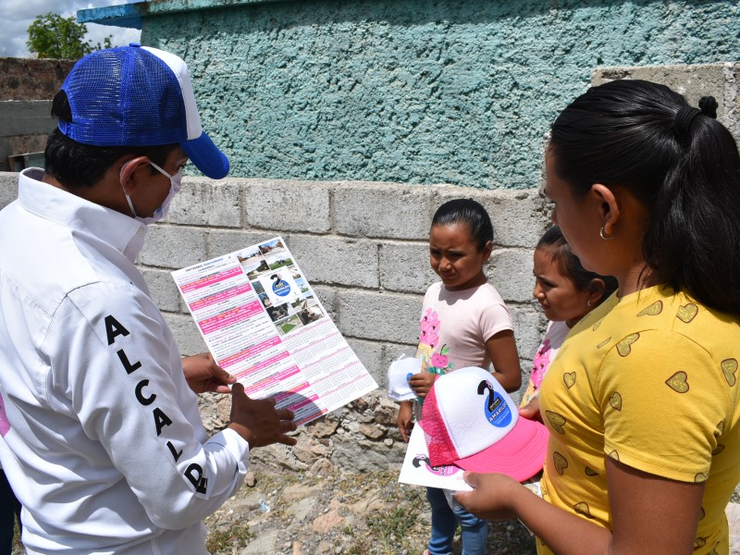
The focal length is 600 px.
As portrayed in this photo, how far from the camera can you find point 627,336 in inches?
40.0

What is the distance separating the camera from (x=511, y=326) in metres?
2.50

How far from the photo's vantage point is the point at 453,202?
2.77m

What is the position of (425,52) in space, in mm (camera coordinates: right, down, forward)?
(297, -1214, 3240)

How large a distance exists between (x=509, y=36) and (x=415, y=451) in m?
2.27

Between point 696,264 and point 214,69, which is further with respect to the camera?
point 214,69

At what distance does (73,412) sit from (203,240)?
2.70 m

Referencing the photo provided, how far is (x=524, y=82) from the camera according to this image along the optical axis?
307 centimetres

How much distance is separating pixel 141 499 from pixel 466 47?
8.82ft

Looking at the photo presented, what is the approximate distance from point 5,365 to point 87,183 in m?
0.45

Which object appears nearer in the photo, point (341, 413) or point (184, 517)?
point (184, 517)

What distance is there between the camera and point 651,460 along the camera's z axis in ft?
3.15

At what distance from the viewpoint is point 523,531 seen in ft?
10.3

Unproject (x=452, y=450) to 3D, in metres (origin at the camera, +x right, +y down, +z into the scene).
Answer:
(0.22, 0.47, 1.63)

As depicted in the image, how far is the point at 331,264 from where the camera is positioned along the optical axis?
11.8 feet

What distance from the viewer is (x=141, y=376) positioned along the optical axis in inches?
49.6

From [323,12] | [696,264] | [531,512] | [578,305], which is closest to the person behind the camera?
[696,264]

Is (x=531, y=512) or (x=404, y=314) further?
(x=404, y=314)

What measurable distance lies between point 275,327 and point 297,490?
1976mm

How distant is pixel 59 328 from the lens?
121 cm

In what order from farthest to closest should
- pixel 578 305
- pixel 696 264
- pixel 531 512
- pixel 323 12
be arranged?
pixel 323 12 > pixel 578 305 > pixel 531 512 > pixel 696 264

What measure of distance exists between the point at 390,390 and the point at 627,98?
176 centimetres

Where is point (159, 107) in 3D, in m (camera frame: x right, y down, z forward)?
(-0.49, -0.39, 1.40)
